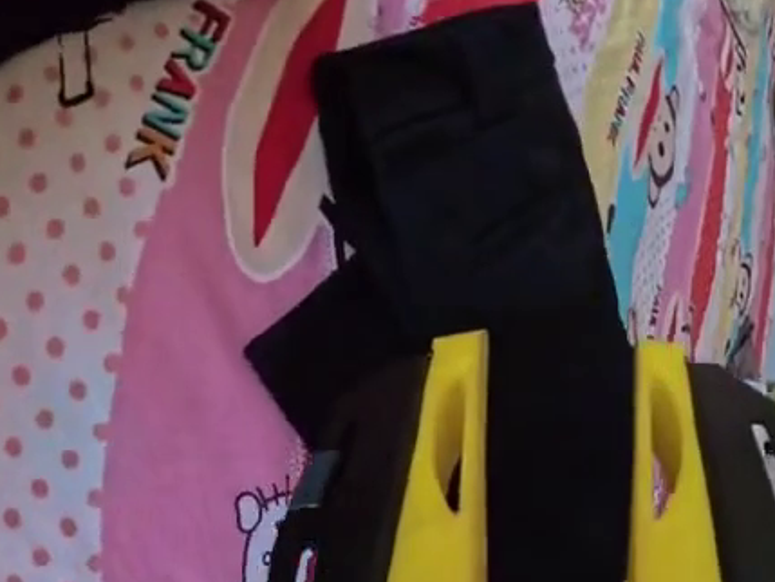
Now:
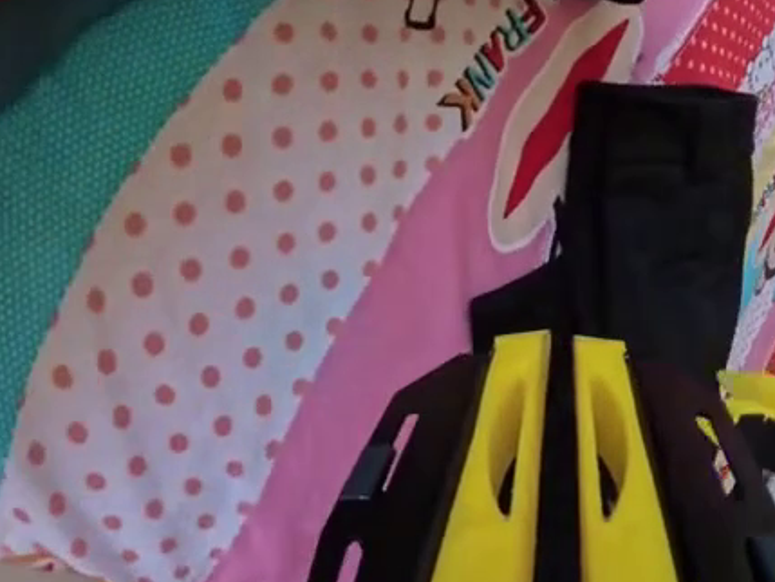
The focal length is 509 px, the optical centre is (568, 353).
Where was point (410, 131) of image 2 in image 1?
[105, 208]
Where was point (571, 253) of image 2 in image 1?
[364, 250]
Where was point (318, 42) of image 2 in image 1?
out of view
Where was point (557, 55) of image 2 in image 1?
[261, 48]
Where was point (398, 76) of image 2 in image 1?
[71, 163]
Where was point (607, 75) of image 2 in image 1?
[342, 41]
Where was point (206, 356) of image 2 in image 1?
[2, 501]
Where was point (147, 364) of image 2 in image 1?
out of view
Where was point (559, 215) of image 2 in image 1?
[331, 216]
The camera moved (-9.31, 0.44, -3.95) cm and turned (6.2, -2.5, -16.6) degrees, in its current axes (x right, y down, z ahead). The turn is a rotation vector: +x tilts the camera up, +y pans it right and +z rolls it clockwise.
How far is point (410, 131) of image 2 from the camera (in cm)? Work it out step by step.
Match in image 1: (105, 208)
Lens distortion: too large to triangulate
Estimated depth ≈ 21.0 cm
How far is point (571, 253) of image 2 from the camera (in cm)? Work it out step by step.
Match in image 1: (364, 250)
Lens distortion: too large to triangulate
Estimated depth ≈ 32.3 cm
